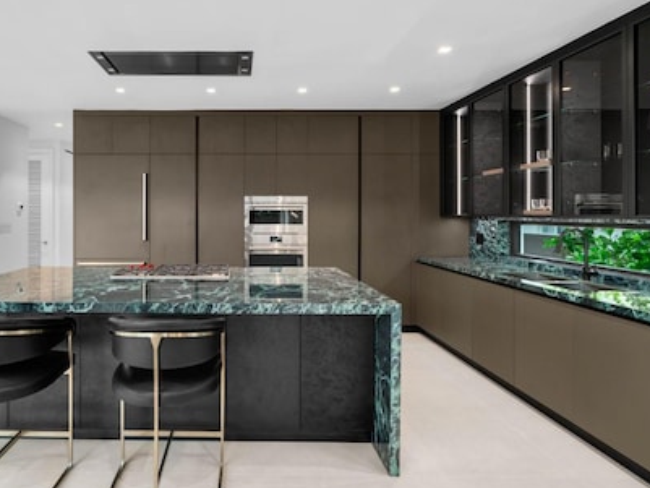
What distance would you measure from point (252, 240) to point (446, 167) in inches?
93.5

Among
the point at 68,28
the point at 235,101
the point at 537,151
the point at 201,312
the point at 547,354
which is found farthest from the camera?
the point at 235,101

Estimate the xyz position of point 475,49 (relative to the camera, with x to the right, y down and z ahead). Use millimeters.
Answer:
(1096, -1447, 3381)

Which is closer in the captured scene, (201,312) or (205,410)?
(201,312)

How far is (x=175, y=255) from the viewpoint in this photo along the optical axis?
16.7ft

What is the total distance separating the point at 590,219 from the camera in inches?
126

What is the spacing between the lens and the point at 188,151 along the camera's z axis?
4.99 m

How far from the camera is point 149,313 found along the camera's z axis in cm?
220

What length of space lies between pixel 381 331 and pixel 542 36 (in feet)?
7.54

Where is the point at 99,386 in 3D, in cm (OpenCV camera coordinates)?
(-134, 83, 263)

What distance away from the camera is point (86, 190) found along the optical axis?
4.90 metres

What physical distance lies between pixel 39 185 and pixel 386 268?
594 centimetres

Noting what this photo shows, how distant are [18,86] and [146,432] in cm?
343

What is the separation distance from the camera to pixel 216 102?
4671 mm

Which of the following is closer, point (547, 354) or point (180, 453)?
point (180, 453)

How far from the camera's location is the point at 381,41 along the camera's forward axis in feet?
10.3

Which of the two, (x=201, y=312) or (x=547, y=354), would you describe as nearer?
(x=201, y=312)

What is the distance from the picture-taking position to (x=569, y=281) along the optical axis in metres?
3.53

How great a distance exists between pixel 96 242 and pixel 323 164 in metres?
2.75

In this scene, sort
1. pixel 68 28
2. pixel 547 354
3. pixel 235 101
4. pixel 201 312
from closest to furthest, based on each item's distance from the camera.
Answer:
pixel 201 312 < pixel 68 28 < pixel 547 354 < pixel 235 101

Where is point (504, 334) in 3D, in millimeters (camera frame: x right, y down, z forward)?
(1344, 673, 3690)

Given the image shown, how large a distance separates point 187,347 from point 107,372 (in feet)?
3.06

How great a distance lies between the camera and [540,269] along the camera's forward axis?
4.15 m
